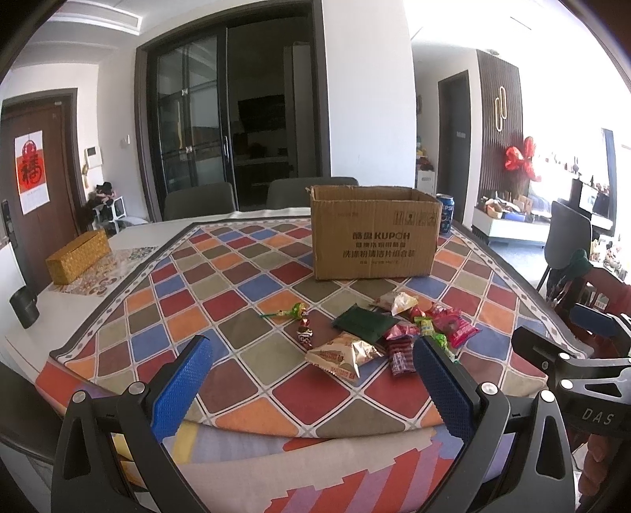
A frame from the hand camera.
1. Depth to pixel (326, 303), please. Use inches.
It's roughly 15.6 inches from the lens.
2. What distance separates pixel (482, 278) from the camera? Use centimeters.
About 42.8 centimeters from the camera.
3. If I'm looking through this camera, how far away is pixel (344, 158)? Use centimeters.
Somewhere near 148.9 centimeters.
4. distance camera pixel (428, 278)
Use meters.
Maybe 0.443 meters.
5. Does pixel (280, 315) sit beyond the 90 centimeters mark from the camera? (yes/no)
no
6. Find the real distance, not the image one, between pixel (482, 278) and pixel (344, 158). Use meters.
The distance is about 1.311 meters.
